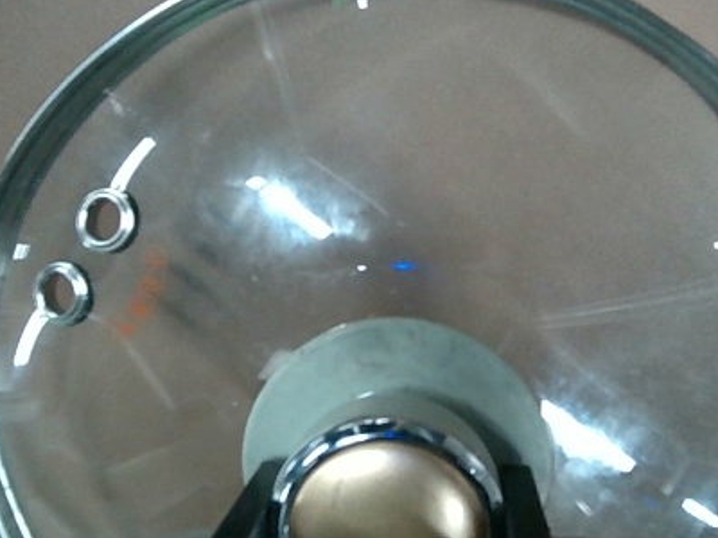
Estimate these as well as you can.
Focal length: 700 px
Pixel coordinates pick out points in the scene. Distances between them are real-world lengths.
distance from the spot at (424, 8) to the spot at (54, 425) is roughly 159 mm
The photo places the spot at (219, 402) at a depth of 210 mm.
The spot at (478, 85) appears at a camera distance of 176 mm.
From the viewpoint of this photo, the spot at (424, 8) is 173 mm away.
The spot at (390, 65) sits 178 mm from the camera.
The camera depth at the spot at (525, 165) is 180 mm.
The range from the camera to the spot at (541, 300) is 188 mm.
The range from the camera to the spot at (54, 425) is 215 mm.
